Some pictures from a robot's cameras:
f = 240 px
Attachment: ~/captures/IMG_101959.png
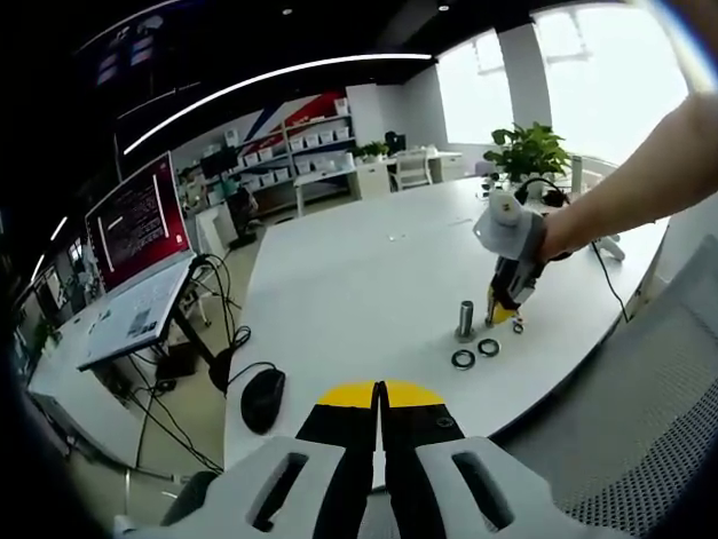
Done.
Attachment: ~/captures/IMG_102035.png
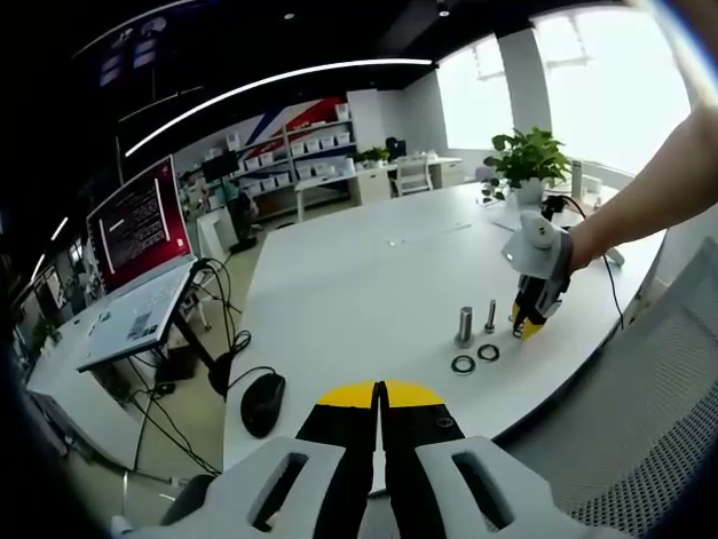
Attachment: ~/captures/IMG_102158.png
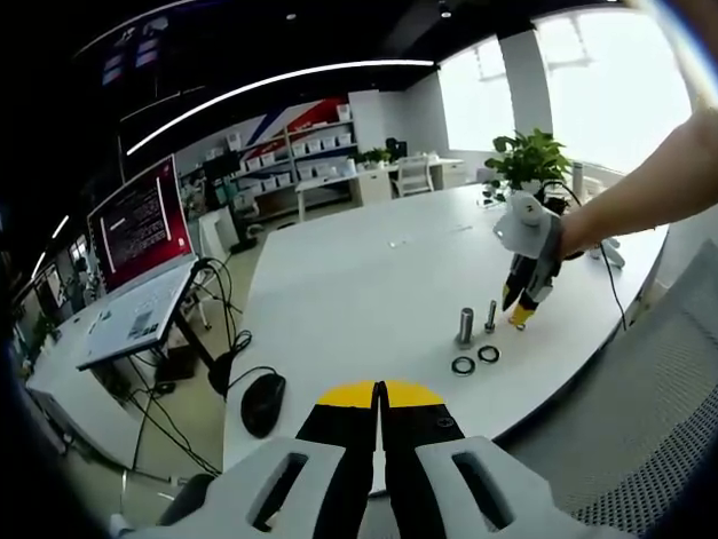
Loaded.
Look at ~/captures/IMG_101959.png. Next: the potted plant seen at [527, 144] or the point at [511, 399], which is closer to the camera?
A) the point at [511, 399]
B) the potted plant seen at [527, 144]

A)

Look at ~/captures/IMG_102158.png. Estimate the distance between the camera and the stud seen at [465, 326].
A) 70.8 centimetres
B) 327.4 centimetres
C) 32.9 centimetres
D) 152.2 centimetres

C)

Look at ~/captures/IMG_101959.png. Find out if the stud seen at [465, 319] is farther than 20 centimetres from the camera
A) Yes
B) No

A)

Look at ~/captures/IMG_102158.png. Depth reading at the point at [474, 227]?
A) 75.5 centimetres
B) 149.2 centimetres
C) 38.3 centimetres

A)

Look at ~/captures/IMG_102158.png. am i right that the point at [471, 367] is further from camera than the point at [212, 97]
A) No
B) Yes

A)

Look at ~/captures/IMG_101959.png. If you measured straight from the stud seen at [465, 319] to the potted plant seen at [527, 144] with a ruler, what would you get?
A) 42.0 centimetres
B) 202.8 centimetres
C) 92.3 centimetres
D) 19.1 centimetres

C)

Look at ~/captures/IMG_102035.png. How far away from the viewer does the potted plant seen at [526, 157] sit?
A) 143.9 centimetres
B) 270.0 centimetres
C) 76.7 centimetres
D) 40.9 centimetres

C)

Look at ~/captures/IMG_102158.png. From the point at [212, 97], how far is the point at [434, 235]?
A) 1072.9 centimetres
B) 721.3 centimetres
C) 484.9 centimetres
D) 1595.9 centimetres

C)

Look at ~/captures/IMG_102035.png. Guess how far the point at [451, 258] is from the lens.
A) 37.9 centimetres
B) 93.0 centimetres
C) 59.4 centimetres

C)

